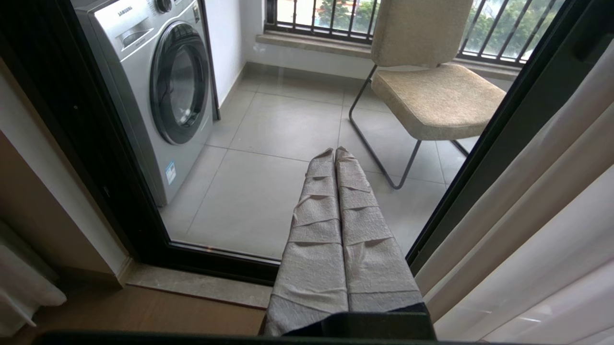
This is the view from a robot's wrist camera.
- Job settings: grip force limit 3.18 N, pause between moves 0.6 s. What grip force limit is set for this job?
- The grip force limit is set to 3.18 N.
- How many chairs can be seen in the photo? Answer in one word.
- One
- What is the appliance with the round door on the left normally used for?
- It is normally used for washing clothes and other laundry.
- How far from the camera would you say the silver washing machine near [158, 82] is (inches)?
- 36.4 inches
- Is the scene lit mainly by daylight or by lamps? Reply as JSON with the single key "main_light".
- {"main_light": "daylight"}
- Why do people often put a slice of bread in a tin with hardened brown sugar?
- The sugar takes up moisture from the bread and becomes soft again.
